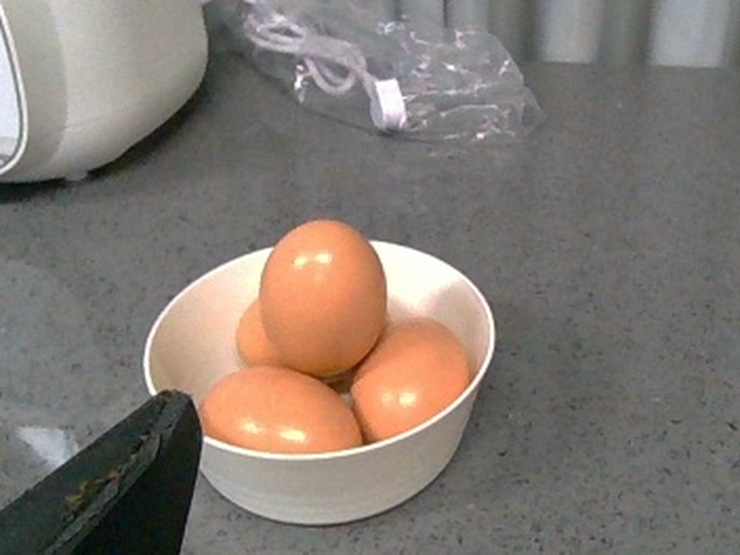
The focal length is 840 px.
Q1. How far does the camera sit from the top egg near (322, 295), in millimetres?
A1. 269 millimetres

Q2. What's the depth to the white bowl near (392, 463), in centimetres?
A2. 25.3 centimetres

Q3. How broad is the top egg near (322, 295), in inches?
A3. 1.7 inches

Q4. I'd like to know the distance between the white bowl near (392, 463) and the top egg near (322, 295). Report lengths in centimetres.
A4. 5.7 centimetres

